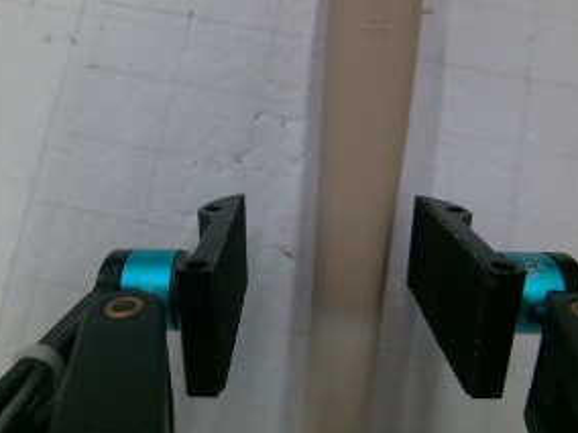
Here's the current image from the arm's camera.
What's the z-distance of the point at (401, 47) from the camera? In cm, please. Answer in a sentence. The camera is separated from the point at (401, 47) by 10.6 cm.
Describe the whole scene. Two black gripper fingers with shiny blue joints are open on either side of a long, smooth beige object. The object runs from the top of the view to the bottom, over a white surface marked with faint grid lines. Some embossed lettering shows near the top of the object.
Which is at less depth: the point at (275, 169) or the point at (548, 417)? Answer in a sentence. Between the point at (275, 169) and the point at (548, 417), the one more in the foreground is the point at (548, 417).
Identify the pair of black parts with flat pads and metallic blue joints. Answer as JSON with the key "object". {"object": "robot gripper fingers"}
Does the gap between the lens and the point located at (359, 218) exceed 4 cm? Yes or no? yes
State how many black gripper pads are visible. Two
